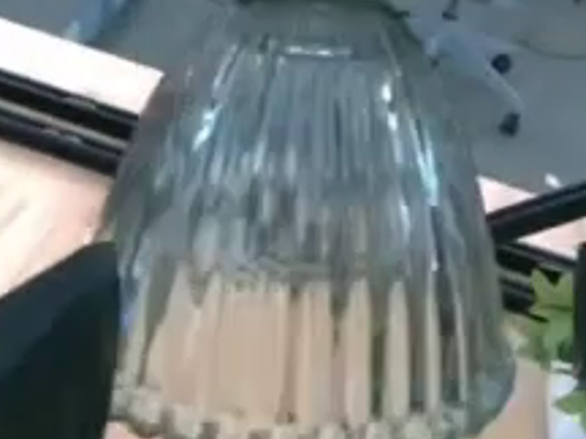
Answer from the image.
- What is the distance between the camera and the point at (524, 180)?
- 104.1 in
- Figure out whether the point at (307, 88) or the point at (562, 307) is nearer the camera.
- The point at (307, 88)
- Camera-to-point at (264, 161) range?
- 4.5 in
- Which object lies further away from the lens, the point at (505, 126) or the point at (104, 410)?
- The point at (505, 126)
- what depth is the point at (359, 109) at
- 4.6 in
